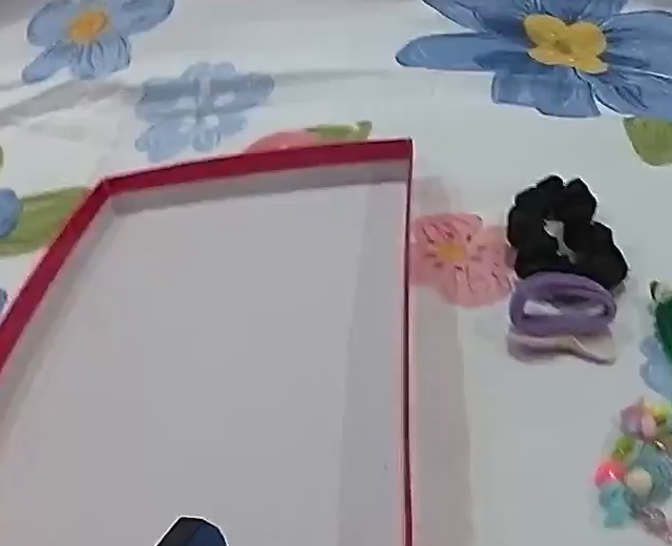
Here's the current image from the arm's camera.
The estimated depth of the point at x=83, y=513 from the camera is 9 in.
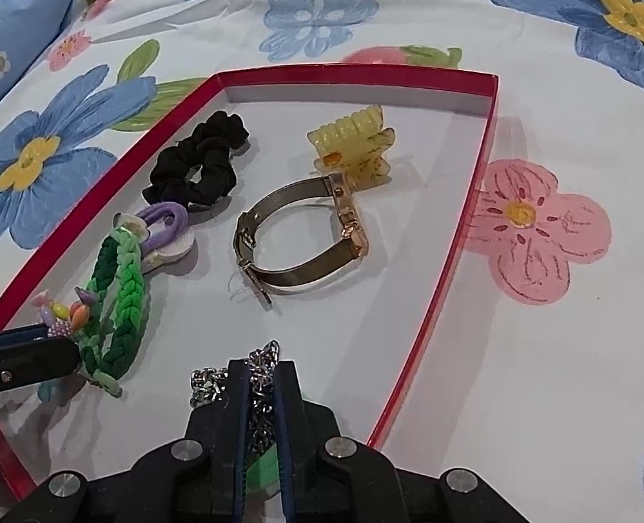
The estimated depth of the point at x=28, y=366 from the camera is 5 in.
